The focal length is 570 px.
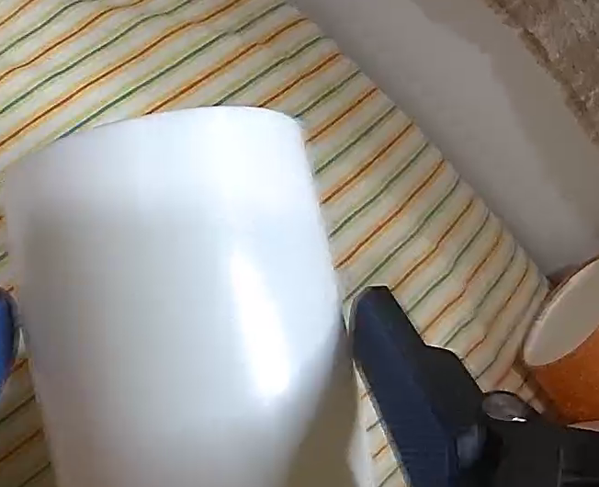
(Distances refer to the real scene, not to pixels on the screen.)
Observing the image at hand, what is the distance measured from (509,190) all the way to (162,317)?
0.16 meters

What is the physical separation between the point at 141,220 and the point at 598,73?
13.5cm

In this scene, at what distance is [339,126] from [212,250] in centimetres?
11.1

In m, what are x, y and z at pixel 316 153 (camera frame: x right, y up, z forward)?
(0.006, 0.030, 0.190)

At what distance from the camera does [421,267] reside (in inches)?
7.77

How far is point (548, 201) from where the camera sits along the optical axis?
19.9cm

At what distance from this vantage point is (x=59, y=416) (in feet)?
0.34

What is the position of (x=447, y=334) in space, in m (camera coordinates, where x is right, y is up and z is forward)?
(0.054, -0.033, 0.197)

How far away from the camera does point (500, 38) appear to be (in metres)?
0.17

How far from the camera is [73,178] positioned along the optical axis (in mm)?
95

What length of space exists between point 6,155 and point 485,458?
148 millimetres

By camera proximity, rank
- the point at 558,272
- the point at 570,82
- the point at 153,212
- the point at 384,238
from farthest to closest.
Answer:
the point at 558,272, the point at 384,238, the point at 570,82, the point at 153,212

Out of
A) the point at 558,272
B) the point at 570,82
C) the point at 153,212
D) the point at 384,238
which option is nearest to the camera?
the point at 153,212

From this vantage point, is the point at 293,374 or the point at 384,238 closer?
the point at 293,374

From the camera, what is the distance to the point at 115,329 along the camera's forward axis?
9.6 centimetres

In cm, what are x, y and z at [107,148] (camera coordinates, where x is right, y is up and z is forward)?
(-3.3, 1.6, 9.4)

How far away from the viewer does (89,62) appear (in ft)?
0.54

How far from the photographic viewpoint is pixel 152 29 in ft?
0.58

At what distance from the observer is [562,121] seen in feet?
0.56

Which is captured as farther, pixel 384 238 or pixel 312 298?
pixel 384 238

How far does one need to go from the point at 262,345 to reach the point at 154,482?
3.3 cm

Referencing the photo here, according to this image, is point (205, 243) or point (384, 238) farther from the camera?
point (384, 238)

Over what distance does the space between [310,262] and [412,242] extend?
9.6 centimetres
